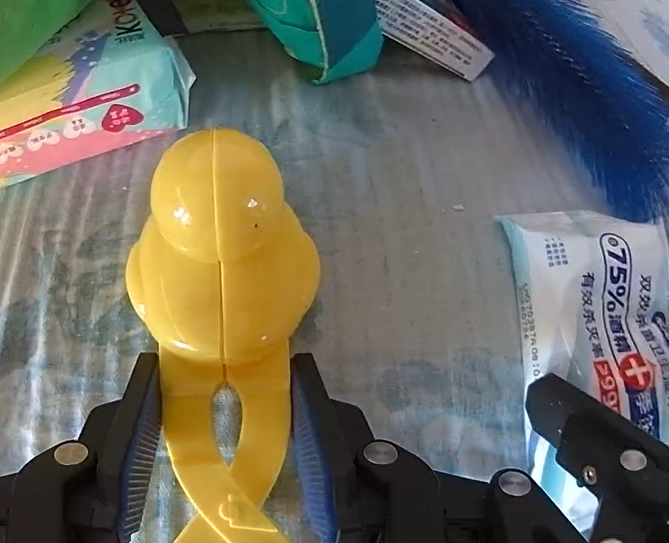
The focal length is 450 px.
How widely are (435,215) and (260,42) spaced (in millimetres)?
100

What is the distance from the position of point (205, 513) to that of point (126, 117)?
4.75 inches

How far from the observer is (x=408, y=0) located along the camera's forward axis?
5.31 inches

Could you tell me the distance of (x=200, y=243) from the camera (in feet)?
0.302

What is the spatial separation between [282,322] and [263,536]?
0.164ft

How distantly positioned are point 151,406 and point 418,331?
72 mm

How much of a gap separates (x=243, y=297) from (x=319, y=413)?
0.030m

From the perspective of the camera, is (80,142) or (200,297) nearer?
(200,297)

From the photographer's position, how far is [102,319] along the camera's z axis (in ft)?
0.372

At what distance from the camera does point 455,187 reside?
5.76 inches

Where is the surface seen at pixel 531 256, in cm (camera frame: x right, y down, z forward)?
(6.5, -0.4, 13.8)

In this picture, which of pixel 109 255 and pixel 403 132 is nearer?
pixel 109 255

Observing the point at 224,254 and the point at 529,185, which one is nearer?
the point at 224,254

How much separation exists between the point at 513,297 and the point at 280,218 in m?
0.077

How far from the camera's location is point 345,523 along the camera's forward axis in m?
0.069

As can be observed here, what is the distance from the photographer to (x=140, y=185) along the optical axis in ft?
0.433

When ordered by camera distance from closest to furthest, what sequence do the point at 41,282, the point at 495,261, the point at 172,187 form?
1. the point at 172,187
2. the point at 41,282
3. the point at 495,261

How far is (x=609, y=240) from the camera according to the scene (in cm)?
14.2

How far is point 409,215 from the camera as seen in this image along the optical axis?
139 mm

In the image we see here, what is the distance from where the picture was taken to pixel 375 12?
0.442 ft

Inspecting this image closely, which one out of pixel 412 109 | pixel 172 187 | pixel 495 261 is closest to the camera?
pixel 172 187

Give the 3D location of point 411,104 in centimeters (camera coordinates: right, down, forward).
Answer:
(3.1, -6.1, 15.9)

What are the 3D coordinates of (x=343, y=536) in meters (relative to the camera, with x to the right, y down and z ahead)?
(0.004, 0.045, 0.069)
